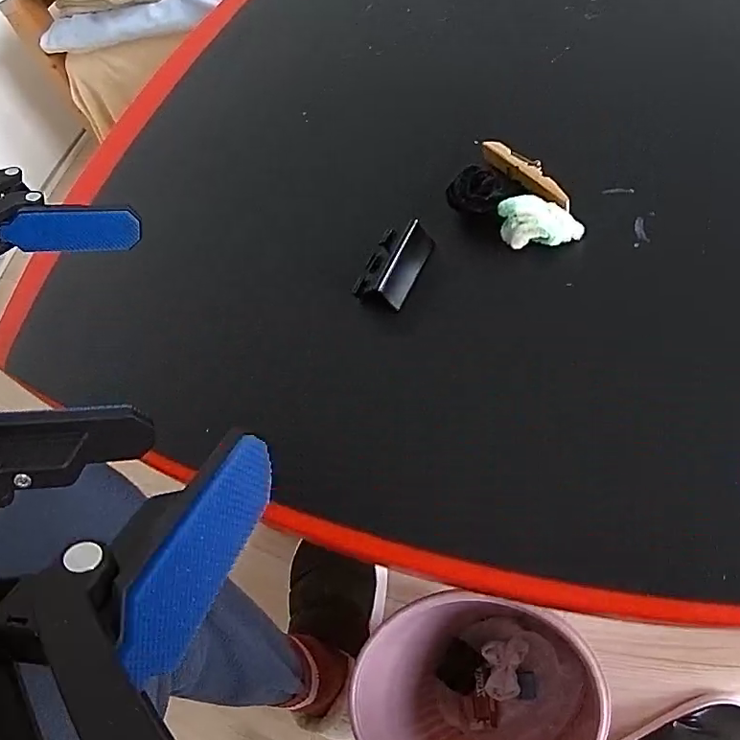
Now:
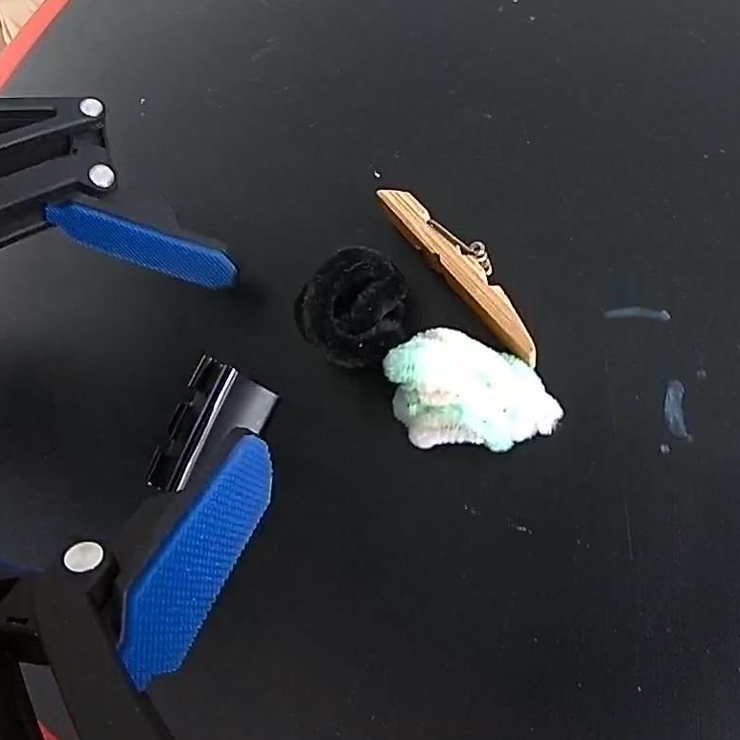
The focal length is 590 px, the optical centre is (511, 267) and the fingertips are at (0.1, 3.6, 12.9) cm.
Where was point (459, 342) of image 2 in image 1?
[532, 198]
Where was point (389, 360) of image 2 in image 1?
[499, 207]
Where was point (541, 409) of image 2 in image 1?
[575, 227]
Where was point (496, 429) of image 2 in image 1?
[555, 232]
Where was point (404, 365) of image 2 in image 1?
[507, 208]
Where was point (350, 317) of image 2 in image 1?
[478, 191]
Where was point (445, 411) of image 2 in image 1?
[530, 224]
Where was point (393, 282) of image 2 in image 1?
[496, 177]
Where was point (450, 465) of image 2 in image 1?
[531, 259]
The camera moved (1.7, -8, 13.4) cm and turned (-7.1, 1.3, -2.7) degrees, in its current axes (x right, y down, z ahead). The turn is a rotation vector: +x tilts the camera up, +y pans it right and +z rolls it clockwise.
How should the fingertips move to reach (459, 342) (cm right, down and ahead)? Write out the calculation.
Same point in image 1: (532, 198)
Lens distortion: small
Corrected for the turn = (532, 198) rotated by (7.1, -1.3, 2.7) degrees = (524, 123)
Disparity in y = 123 - 342 = -219 px
Pixels from centre = 123 - 267 = -144 px
Depth = (focal length · move down - pixels from centre · move ahead) / disparity = (590 · (-8) - (-144) · 13.4) / (-219) = (-4720 - (-1929.6)) / (-219) = -2790.4 / (-219) = 12.7 cm
Right of the camera = (x - centre x) · depth / focal length = (459 - 511) · 12.7 / 590 = -1.1 cm
Down from the camera = (y - centre y) · depth / focal length = (342 - 267) · 12.7 / 590 = 1.6 cm
From the fingertips = (right, down, depth) - fingertips = (-1.1, 1.6, 12.7) - (0.1, 3.6, 12.9) = (-1.2, -2.0, -0.2) cm
Between the fingers? no
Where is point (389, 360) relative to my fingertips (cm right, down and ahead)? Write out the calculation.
Same point in image 1: (499, 207)
Lens distortion: small
Corrected for the turn = (499, 207) rotated by (7.1, -1.3, 2.7) degrees = (490, 131)
Disparity in y = 131 - 360 = -229 px
Pixels from centre = 131 - 267 = -136 px
Depth = (focal length · move down - pixels from centre · move ahead) / disparity = (590 · (-8) - (-136) · 13.4) / (-229) = (-4720 - (-1822.4)) / (-229) = -2897.6 / (-229) = 12.7 cm
Right of the camera = (x - centre x) · depth / focal length = (389 - 511) · 12.7 / 590 = -2.6 cm
Down from the camera = (y - centre y) · depth / focal length = (360 - 267) · 12.7 / 590 = 2.0 cm
From the fingertips = (right, down, depth) - fingertips = (-2.6, 2.0, 12.7) - (0.1, 3.6, 12.9) = (-2.7, -1.6, -0.2) cm
Between the fingers? maybe
